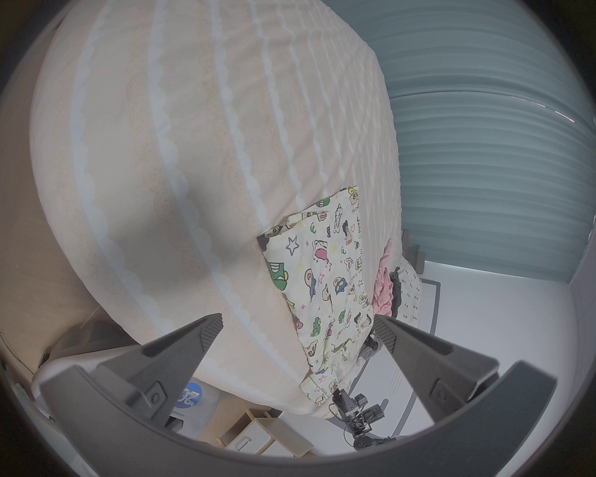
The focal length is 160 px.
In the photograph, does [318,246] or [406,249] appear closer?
[318,246]

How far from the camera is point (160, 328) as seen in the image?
11.7cm

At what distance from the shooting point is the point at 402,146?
1.079m

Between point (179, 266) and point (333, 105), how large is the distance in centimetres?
40.9

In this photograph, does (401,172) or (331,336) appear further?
(401,172)

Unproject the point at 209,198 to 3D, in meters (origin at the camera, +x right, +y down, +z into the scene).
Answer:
(-0.088, -0.040, 0.146)

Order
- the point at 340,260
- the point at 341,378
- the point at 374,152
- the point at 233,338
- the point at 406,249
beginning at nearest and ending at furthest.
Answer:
the point at 233,338 < the point at 340,260 < the point at 374,152 < the point at 341,378 < the point at 406,249

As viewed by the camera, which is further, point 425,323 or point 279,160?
point 425,323

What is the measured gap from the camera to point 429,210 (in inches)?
48.86

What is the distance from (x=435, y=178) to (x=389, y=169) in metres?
0.796

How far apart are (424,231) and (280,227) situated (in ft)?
6.066

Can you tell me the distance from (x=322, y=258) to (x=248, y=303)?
15.5 centimetres

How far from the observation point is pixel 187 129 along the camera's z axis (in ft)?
0.377

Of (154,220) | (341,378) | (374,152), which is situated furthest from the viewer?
(341,378)

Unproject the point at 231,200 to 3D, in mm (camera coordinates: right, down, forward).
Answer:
(-71, -42, 165)

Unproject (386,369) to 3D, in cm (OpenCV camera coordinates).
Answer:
(62.7, 92.4, 84.7)

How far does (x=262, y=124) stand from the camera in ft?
0.580

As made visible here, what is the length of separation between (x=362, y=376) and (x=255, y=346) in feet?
3.800

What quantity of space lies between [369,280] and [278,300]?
1.632 feet

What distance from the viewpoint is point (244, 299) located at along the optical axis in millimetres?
191

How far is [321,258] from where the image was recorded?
29.2 centimetres

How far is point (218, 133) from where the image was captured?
0.458 ft

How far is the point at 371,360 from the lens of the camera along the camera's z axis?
3.088 feet
